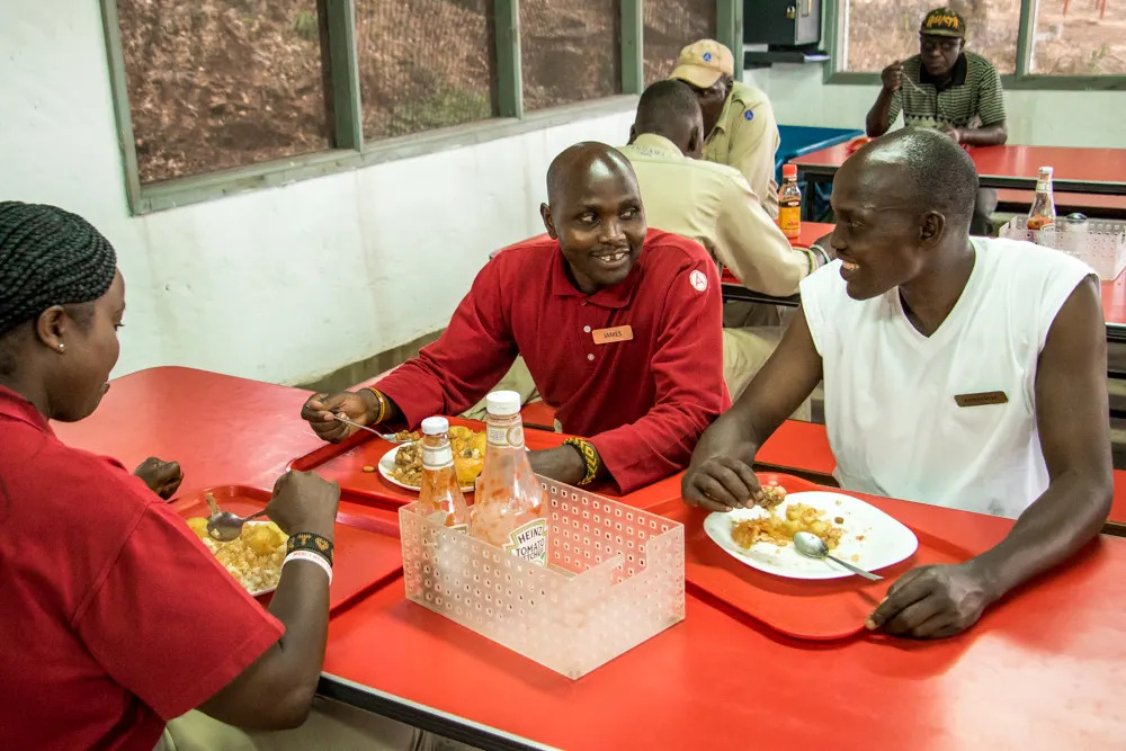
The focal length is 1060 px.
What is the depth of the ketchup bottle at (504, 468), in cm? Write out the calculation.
Opposite edges: (510, 390), (510, 554)
Actual size ~ 25.1 cm
Size in pixels = 554 - 390 = 164 px
Depth = focal length * actual size / size in pixels = 1060 * 25.1 / 164 = 162.2 cm
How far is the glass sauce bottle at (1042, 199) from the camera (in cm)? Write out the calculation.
Opposite edges: (1052, 167), (1037, 231)
Actual size ~ 21.3 cm
Size in pixels = sqrt((1052 - 1037)**2 + (231 - 167)**2) = 66 px
Depth = focal length * actual size / size in pixels = 1060 * 21.3 / 66 = 342.1 cm
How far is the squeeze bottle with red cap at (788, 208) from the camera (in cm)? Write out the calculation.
Opposite edges: (791, 162), (789, 241)
Actual size ~ 31.1 cm
Size in pixels = sqrt((791 - 789)**2 + (241 - 162)**2) = 79 px
Depth = focal length * actual size / size in pixels = 1060 * 31.1 / 79 = 417.3 cm
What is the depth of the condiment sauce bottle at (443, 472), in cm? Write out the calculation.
Opposite edges: (426, 418), (449, 527)
Actual size ~ 17.5 cm
Size in pixels = sqrt((449 - 426)**2 + (527 - 418)**2) = 111 px
Depth = focal length * actual size / size in pixels = 1060 * 17.5 / 111 = 167.1 cm
